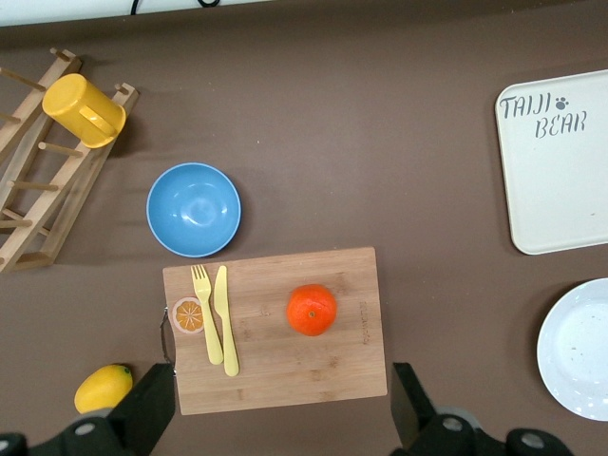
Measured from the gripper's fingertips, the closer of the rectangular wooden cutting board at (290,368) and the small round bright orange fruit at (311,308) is the small round bright orange fruit.
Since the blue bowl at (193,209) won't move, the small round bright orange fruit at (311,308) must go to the left in the image to meet it.
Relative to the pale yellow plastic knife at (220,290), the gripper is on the right.
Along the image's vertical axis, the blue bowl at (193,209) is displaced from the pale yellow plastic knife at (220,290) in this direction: up.
